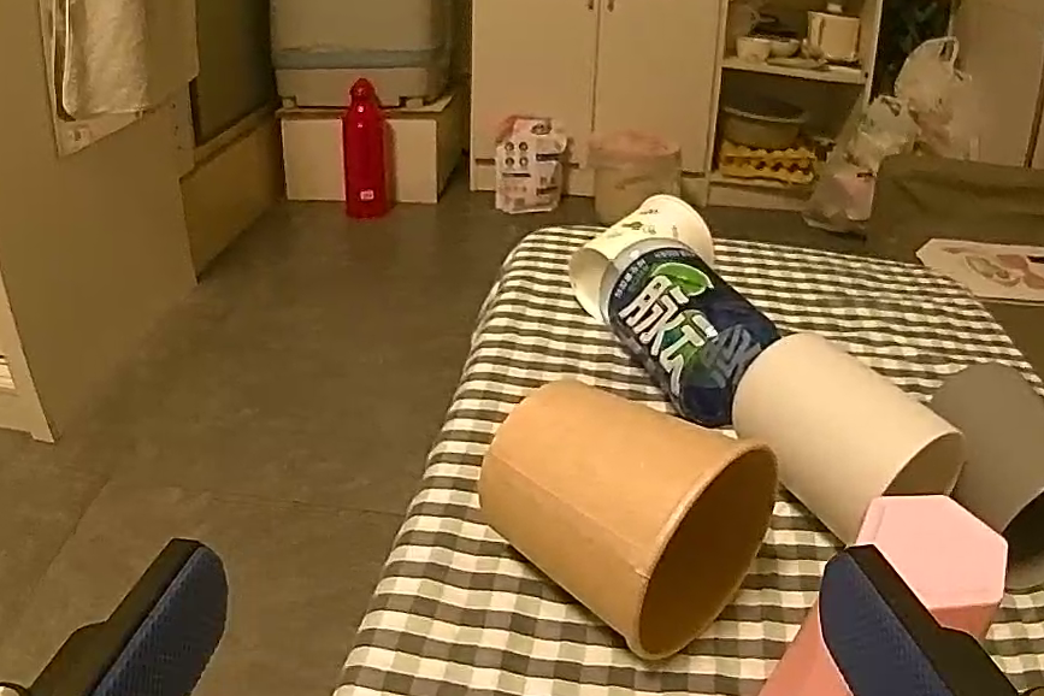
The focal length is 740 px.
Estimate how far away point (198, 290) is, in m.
1.59
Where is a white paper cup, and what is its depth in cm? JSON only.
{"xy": [665, 214], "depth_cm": 48.4}
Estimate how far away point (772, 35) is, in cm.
205.1
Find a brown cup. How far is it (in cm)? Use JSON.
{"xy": [644, 513], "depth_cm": 22.6}
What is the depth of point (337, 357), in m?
1.38
